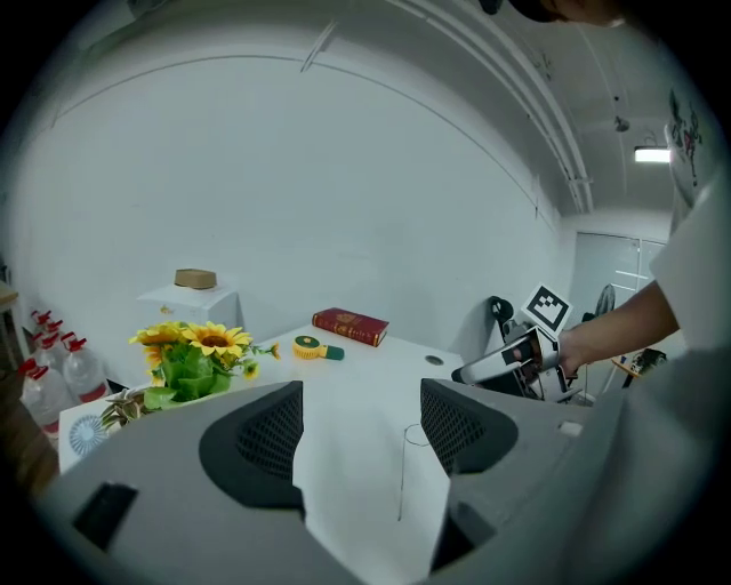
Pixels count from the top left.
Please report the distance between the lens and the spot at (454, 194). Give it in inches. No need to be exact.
It's about 39 inches away.
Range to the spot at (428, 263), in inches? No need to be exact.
Roughly 40 inches from the viewpoint.
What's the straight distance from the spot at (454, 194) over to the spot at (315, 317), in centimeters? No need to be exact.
About 114 centimeters, straight-line.
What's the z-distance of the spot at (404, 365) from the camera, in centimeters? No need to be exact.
52 centimeters or so.
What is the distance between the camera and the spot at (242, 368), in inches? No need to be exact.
The camera is 10 inches from the spot at (242, 368).
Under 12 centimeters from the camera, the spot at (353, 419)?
no
